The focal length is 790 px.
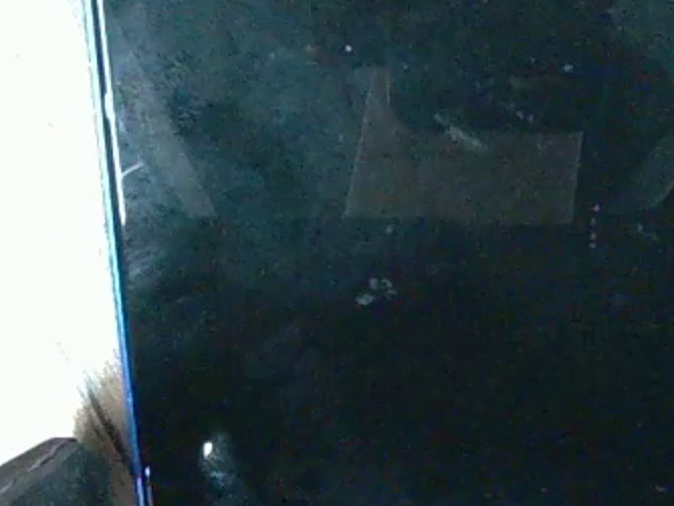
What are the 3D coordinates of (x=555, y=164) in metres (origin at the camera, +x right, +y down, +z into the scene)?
(0.023, -0.009, 0.080)

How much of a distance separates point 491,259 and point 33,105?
0.054m

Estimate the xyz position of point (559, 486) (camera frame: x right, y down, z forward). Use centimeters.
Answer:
(2.6, 2.7, 9.1)

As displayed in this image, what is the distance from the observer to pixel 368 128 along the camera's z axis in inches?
3.24

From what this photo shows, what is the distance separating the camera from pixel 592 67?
0.077 meters

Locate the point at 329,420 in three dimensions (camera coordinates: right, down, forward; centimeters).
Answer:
(-0.1, 1.9, 9.2)

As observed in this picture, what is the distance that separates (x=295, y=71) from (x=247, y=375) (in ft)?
0.114

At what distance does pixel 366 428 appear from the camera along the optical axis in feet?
0.302

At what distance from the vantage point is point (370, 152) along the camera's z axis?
0.083m

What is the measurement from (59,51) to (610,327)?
6.8cm

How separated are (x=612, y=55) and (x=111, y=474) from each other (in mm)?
77

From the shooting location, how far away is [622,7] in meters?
0.075

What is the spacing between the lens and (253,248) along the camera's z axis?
3.45 inches

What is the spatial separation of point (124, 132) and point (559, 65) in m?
0.046

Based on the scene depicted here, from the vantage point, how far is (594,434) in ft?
0.290

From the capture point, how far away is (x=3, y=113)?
9.2 centimetres

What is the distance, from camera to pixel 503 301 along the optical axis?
0.085 metres
